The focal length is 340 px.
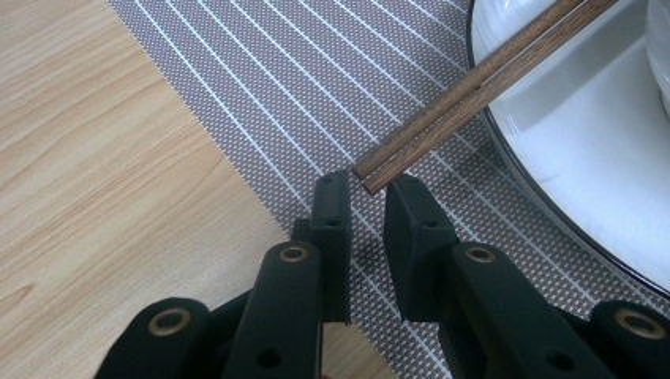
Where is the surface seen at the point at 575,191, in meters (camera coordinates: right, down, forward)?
(0.080, 0.001, 0.112)

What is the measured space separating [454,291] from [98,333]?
0.12 m

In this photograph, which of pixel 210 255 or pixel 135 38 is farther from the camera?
pixel 135 38

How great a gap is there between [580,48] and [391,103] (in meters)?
0.08

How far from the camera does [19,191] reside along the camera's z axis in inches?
5.74

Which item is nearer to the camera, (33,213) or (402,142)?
(402,142)

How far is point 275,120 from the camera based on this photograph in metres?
0.14

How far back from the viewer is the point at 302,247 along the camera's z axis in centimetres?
7.4

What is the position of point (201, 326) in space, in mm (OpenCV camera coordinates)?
(-22, 23, 57)

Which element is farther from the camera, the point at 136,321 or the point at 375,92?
the point at 375,92

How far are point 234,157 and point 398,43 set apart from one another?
8.9 centimetres

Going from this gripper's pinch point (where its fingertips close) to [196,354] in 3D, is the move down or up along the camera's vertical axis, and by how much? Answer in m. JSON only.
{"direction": "down", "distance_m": 0.020}

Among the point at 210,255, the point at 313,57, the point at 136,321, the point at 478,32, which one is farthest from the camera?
the point at 313,57

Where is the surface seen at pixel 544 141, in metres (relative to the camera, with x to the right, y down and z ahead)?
(0.075, -0.017, 0.120)

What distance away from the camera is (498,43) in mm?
131

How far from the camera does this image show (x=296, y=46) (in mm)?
159

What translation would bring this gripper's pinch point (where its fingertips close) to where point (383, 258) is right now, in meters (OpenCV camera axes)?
(0.007, 0.017, 0.007)

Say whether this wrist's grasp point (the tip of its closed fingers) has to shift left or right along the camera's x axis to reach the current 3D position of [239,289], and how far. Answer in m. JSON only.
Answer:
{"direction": "left", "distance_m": 0.044}

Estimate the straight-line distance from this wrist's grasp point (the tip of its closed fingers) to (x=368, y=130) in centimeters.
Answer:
4.0

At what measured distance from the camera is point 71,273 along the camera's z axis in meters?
0.13

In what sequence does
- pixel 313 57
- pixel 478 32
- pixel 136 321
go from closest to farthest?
pixel 136 321
pixel 478 32
pixel 313 57

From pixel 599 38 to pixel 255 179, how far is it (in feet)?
0.49

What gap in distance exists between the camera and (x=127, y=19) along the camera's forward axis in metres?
0.18

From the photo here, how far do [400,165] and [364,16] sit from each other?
9.5 cm

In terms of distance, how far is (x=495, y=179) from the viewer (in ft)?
0.41

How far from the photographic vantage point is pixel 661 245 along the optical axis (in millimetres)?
104
